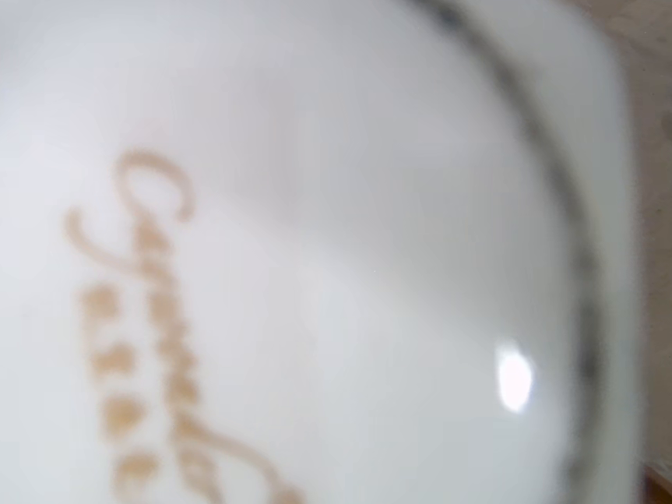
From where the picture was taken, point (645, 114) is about 10.4 inches away.
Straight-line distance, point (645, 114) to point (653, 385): 4.3 inches.
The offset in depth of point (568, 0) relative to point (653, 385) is 2.0 inches.
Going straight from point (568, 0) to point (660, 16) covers 1.5 inches.
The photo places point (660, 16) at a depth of 10.9 inches.
